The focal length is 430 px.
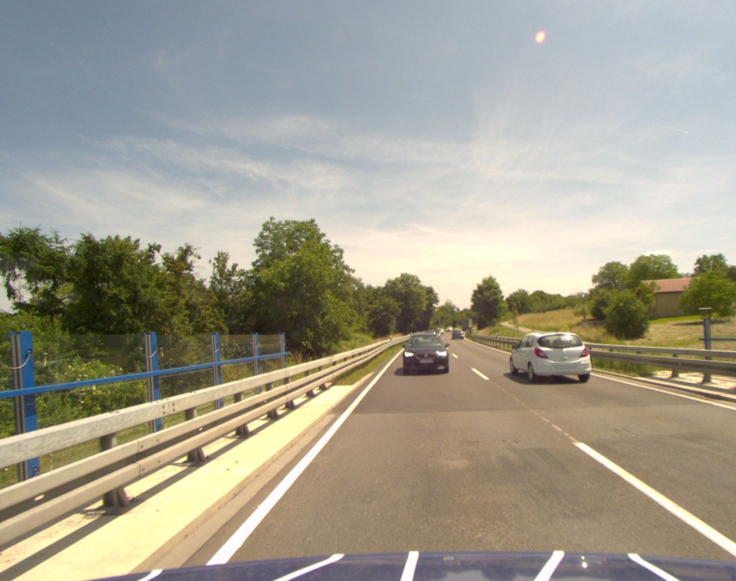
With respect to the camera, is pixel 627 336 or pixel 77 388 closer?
pixel 77 388

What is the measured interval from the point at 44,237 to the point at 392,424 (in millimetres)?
24587

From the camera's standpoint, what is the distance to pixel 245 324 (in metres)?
36.6

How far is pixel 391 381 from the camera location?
568 inches

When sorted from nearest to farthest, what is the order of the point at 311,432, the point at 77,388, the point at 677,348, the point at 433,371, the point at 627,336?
1. the point at 311,432
2. the point at 433,371
3. the point at 77,388
4. the point at 677,348
5. the point at 627,336

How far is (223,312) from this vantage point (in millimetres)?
35327

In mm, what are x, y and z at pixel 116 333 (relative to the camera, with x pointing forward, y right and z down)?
(22873, -12399, 2301)

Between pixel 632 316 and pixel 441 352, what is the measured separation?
121 feet

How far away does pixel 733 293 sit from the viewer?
49455mm

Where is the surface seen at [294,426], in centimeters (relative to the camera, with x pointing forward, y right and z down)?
(775, -130, 248)

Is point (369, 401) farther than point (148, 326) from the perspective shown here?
No

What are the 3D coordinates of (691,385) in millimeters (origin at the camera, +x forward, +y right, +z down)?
(11011, 9185, 2651)

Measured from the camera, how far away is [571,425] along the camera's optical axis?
7.53 m

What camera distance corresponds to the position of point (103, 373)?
1938 centimetres

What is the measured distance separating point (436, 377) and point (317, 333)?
1882 cm

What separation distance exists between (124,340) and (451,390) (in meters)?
17.7

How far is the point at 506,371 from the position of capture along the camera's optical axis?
1882 centimetres

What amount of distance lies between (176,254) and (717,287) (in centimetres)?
6067

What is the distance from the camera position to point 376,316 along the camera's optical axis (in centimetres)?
7609

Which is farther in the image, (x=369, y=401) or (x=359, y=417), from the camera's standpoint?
(x=369, y=401)

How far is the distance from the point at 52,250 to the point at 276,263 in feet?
45.1

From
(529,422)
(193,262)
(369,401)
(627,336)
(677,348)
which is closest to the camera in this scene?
(529,422)

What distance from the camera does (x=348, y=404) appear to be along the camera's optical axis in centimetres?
1025
